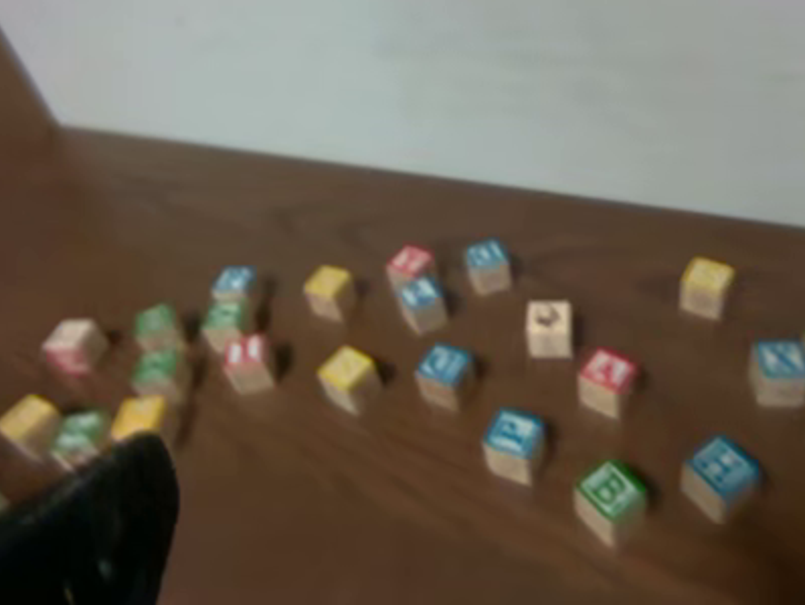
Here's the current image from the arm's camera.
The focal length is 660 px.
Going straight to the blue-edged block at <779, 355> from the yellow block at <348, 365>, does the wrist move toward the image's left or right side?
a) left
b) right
b
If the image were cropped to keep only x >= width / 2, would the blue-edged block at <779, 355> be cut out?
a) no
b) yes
a
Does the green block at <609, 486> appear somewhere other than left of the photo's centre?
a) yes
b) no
a
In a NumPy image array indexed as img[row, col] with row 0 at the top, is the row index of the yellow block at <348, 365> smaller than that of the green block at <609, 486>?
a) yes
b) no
a
